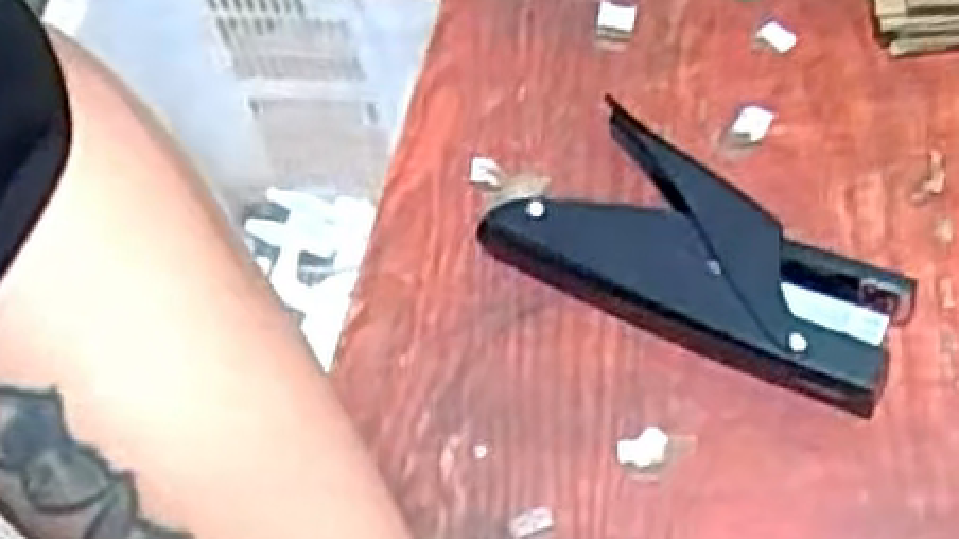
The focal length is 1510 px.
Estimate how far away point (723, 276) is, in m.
0.53
